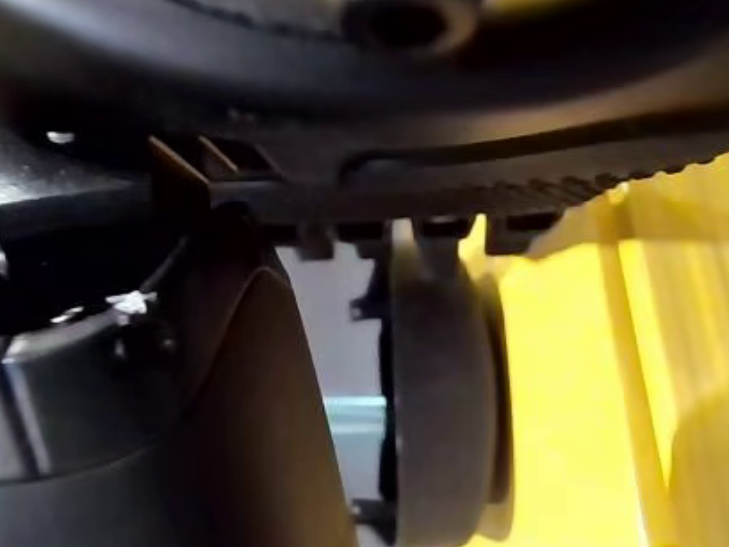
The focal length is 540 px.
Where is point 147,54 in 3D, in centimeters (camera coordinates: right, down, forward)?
(-2.2, -2.2, 5.6)

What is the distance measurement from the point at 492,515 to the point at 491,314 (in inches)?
2.28

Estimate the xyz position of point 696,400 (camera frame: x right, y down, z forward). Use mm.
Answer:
(64, 24, 105)

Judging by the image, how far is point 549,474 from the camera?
0.425 ft

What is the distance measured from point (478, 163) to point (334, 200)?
0.022 metres

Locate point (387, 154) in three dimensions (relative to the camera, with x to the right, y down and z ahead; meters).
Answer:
(0.003, -0.015, 0.067)

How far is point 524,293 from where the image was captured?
0.441 feet

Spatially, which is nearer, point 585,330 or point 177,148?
point 177,148

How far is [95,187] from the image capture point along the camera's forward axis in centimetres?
6.3

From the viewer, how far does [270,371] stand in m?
0.068

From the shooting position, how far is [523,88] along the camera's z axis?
2.34 inches

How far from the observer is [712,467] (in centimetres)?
10.0

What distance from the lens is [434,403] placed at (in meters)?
0.139

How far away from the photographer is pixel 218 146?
2.63 inches

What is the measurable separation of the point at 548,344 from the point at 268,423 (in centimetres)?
8.2

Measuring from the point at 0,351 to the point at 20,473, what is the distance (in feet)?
0.043

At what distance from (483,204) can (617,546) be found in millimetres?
78

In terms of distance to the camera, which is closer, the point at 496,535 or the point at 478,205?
the point at 478,205

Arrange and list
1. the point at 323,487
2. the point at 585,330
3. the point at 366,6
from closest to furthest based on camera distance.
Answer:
the point at 366,6 → the point at 323,487 → the point at 585,330

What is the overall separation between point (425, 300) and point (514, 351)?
0.026 meters

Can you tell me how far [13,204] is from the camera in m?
0.062

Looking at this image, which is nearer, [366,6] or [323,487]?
[366,6]

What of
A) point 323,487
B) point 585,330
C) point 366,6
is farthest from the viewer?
point 585,330
